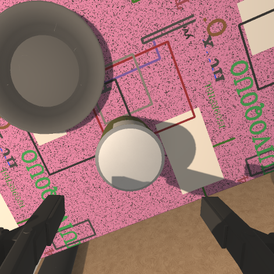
Of the plate seen at <40, 67> and the can seen at <129, 155>, which do my fingertips lie closer to?

the can

